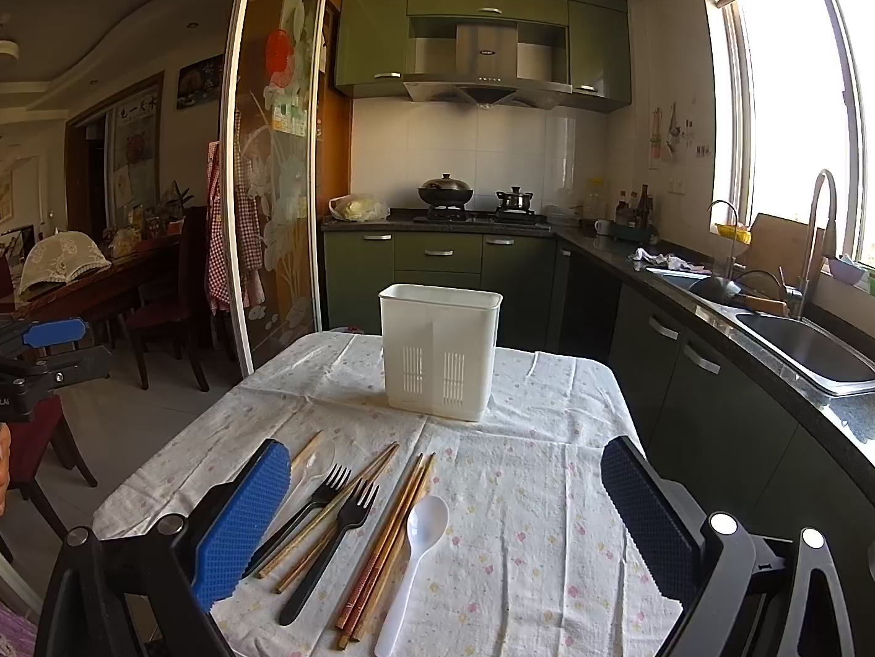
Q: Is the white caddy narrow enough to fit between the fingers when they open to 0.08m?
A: No.
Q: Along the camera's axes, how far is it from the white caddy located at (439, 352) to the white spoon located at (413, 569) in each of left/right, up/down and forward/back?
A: 0.020m left, then 0.173m down, then 0.188m back.
